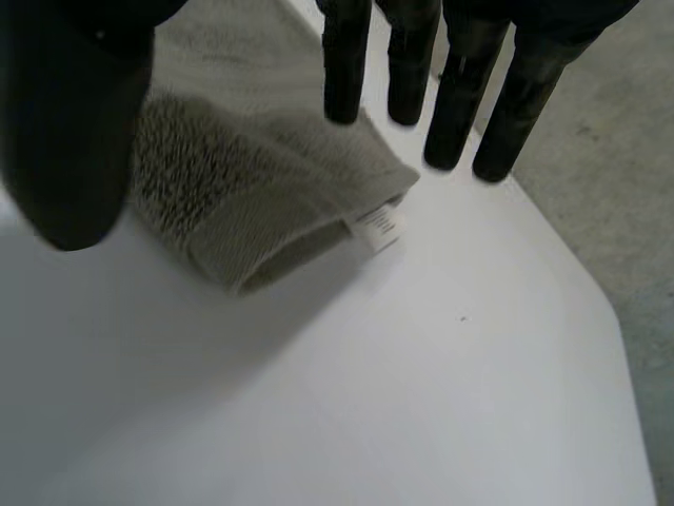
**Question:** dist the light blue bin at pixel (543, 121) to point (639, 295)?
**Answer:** I can't answer that: there isn't a light blue bin in the photo.

**Question:** I'm wondering how far point (48, 489) is from point (626, 69).
**Answer:** My estimate is 65.0cm.

**Question:** Point to the small label.
**Answer:** (380, 227)

**Question:** How far off is point (181, 381) from whoever took this picture?
**Answer:** Somewhere near 12.7cm.

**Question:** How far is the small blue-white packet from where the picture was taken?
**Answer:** I can't answer that: there isn't a small blue-white packet in the photo.

